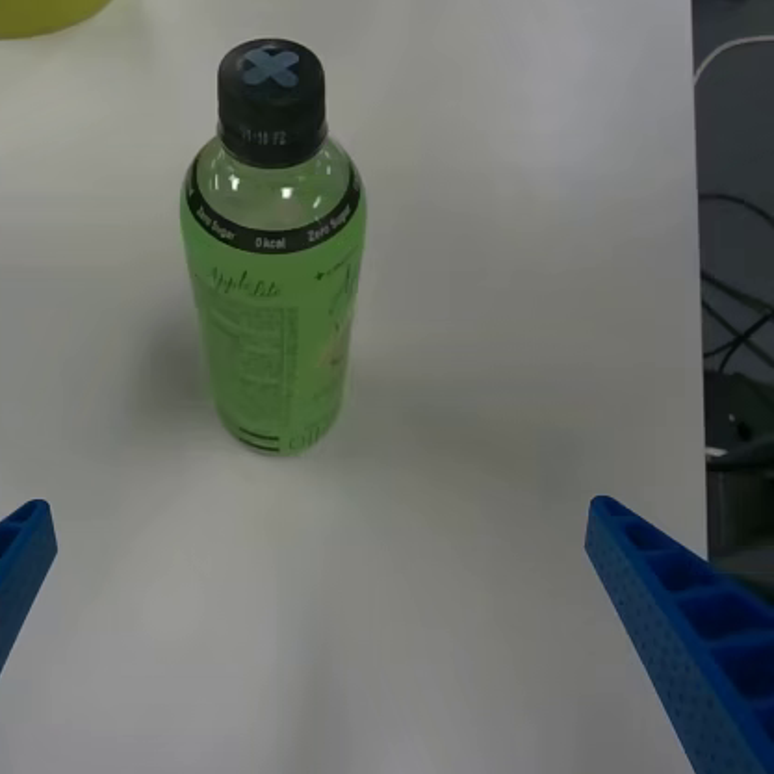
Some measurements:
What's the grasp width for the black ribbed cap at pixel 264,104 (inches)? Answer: 1.1 in, roughly.
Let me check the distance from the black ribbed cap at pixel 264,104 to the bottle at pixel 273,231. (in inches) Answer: I'd say 1.6 in.
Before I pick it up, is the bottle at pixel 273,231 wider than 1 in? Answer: yep
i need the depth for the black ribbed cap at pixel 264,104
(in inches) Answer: It's 7.6 in away.
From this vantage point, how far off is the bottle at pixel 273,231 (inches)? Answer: Somewhere near 8.7 in.
